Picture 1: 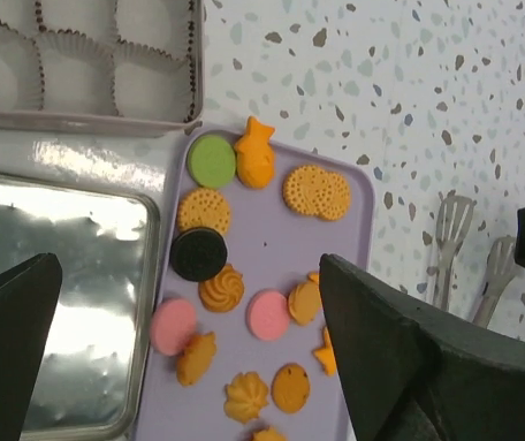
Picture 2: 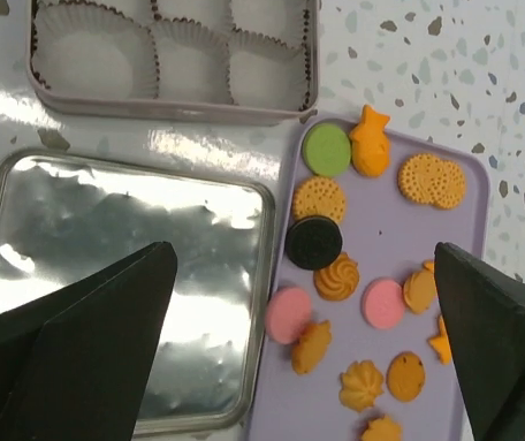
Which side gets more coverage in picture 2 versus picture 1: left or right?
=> left
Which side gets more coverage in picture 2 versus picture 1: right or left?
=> left
